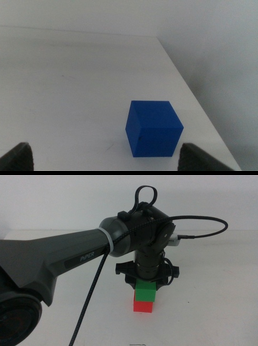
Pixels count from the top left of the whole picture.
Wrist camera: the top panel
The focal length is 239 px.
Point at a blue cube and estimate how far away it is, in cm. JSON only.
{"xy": [154, 128], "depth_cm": 27.2}
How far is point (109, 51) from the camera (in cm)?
54.9
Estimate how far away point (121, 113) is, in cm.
37.1
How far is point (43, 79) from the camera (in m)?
0.43
